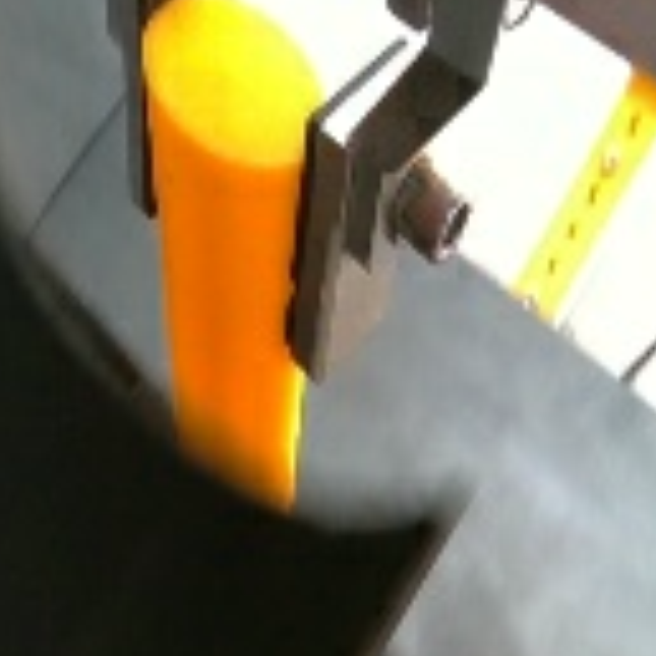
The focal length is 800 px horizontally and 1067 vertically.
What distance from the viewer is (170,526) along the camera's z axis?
0.110m

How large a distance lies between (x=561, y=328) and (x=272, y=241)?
36.1cm

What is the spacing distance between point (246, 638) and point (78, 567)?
0.030 m

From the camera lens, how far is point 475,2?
0.347ft

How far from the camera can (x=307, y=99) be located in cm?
12.2

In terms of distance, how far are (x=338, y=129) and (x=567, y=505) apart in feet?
0.989

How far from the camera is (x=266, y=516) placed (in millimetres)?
104

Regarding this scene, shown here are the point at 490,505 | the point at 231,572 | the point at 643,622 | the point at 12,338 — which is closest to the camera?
the point at 231,572

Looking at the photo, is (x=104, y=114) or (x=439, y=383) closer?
(x=439, y=383)

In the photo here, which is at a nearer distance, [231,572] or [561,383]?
[231,572]

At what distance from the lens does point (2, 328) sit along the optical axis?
13.0cm

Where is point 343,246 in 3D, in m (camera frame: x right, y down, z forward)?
(0.002, -0.009, 0.119)

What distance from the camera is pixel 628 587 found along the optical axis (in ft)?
1.178

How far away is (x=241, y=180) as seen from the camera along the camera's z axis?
0.115 m

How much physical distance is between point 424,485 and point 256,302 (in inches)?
10.15

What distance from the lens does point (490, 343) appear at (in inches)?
17.41

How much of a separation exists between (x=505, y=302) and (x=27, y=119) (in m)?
0.283

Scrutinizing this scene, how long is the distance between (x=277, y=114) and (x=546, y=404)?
1.069ft

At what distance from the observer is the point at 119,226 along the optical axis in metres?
0.459

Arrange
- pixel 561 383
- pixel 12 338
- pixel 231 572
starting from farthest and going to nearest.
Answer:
pixel 561 383
pixel 12 338
pixel 231 572

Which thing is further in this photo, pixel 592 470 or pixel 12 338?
pixel 592 470

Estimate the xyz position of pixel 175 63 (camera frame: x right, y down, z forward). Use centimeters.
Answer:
(-2.3, -3.0, 12.1)

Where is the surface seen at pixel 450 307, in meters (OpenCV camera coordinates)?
(0.065, -0.008, 0.455)
